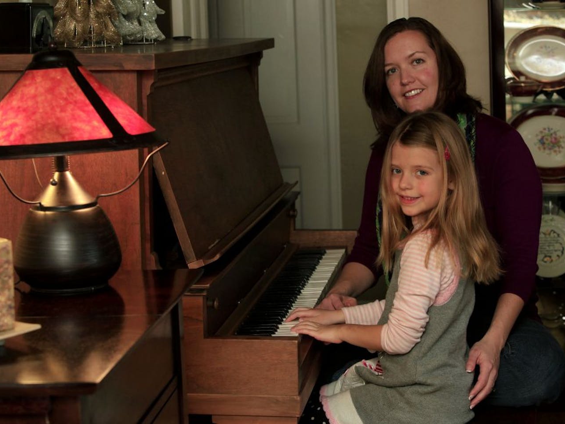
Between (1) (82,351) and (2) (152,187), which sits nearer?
(1) (82,351)

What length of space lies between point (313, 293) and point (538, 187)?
0.67 meters

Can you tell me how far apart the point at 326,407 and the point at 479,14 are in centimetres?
229

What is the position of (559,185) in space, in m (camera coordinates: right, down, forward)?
(1.16, -0.11, 3.72)

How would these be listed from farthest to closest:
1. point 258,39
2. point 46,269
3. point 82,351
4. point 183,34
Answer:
point 183,34 → point 258,39 → point 46,269 → point 82,351

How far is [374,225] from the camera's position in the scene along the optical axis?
2628 mm

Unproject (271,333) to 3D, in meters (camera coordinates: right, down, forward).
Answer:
(-0.03, 0.29, 2.09)

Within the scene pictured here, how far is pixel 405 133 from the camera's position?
207cm

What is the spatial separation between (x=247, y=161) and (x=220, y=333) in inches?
33.1

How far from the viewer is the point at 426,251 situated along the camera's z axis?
1975 mm

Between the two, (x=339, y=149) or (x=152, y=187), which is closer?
(x=152, y=187)

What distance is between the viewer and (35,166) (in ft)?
6.41

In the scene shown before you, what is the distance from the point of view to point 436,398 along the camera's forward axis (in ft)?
6.49

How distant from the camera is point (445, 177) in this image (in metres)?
2.03

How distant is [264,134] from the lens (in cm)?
309

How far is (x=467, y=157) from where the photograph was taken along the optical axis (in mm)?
2079

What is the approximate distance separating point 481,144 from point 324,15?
2448mm

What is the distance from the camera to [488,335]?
6.99 ft

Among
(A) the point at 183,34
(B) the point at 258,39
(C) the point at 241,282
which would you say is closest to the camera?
(C) the point at 241,282

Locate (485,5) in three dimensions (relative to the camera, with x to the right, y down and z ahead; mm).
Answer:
(873, -888, 3815)

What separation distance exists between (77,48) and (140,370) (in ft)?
3.43

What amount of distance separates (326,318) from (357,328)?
0.12 metres

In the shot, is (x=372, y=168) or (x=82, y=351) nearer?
(x=82, y=351)
